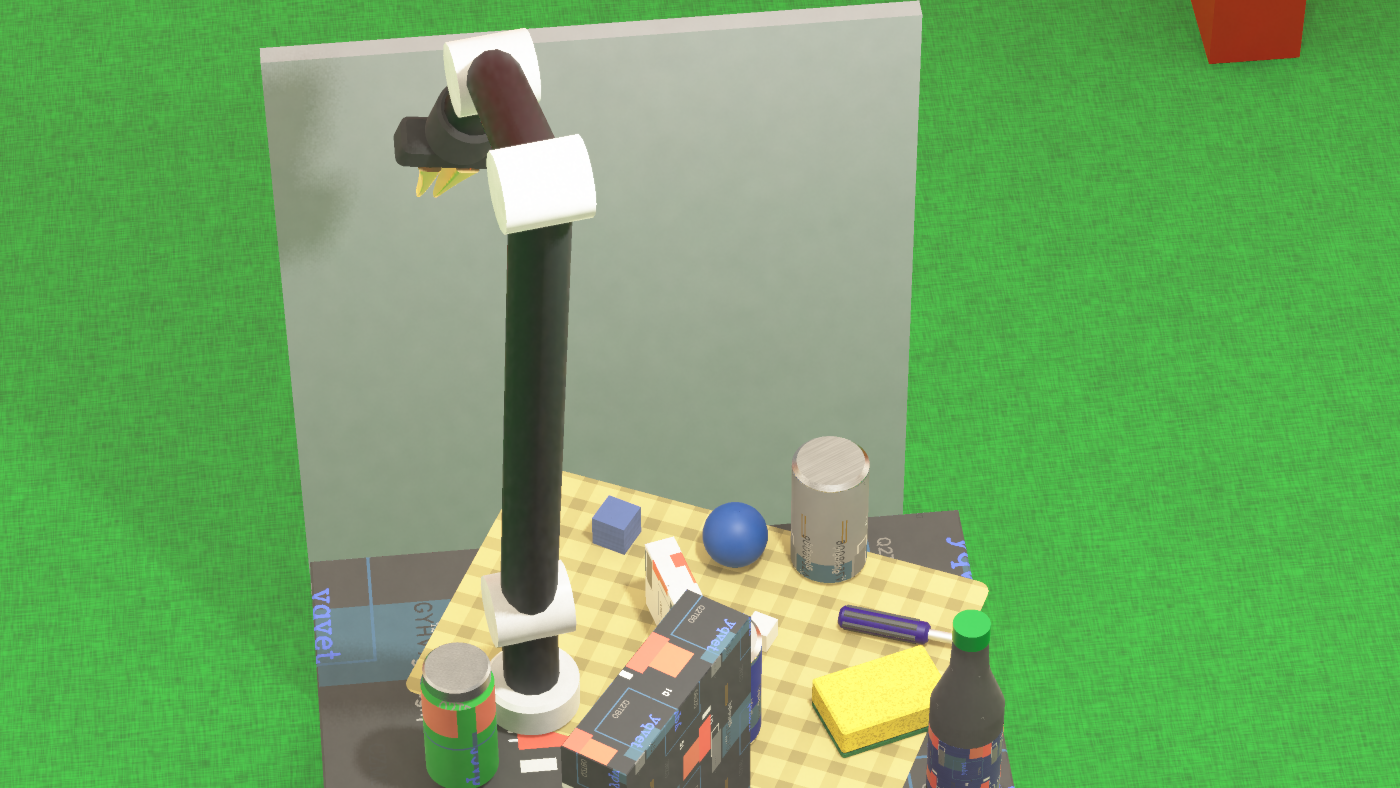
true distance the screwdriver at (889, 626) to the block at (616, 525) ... 0.26 m
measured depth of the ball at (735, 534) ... 3.87 m
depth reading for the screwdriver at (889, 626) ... 3.84 m
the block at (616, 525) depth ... 3.90 m
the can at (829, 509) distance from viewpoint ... 3.83 m
